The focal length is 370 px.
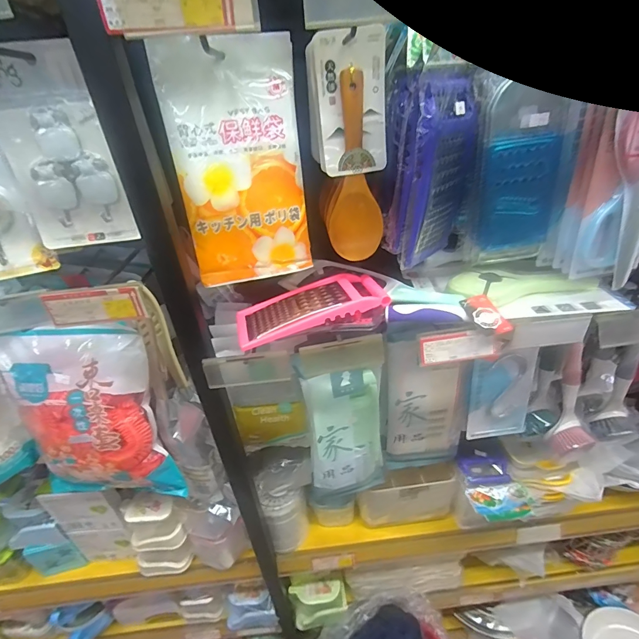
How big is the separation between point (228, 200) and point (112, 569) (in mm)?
825

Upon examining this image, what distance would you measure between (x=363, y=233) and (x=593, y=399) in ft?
1.728

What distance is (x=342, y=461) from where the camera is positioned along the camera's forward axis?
0.621m

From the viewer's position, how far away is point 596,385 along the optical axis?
0.687 m

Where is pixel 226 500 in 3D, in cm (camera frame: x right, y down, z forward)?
(-16.3, 31.7, 64.7)

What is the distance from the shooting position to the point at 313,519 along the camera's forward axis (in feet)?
2.630

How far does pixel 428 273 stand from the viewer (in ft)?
1.938

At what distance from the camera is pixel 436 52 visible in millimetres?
368

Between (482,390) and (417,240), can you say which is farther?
(482,390)

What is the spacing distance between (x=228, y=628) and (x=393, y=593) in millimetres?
411

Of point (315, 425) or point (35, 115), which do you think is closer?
point (35, 115)

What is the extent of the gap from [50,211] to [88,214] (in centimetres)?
3.8

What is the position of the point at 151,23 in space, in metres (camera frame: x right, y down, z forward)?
(-0.123, -0.217, 0.270)

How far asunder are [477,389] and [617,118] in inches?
15.19

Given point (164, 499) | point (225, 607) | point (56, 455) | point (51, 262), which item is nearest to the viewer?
point (51, 262)

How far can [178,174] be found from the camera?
16.47 inches

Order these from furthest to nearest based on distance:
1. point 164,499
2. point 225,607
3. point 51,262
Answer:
point 225,607
point 164,499
point 51,262

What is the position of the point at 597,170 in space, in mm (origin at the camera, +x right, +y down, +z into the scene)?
(312, -167, 414)

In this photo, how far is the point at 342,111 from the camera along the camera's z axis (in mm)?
419

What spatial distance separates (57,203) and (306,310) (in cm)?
30.5

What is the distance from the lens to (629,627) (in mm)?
1002

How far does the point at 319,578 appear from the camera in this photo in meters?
0.895

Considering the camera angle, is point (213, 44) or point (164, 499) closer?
point (213, 44)
